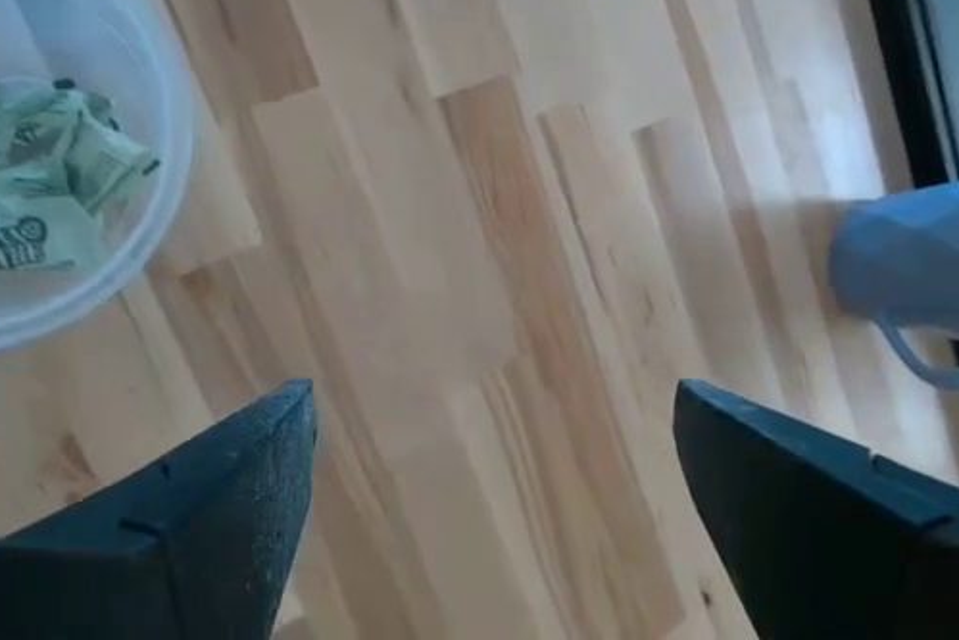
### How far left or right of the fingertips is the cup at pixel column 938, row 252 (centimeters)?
Around 22.5 cm right.

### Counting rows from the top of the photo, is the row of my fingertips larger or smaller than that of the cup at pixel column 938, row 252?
The row number is larger for the fingertips.

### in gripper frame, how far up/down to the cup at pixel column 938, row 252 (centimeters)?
Move the gripper 2.9 cm down.

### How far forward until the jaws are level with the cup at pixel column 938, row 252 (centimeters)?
18.9 cm more.

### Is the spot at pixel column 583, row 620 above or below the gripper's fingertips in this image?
The spot at pixel column 583, row 620 appears below the gripper's fingertips in the image.

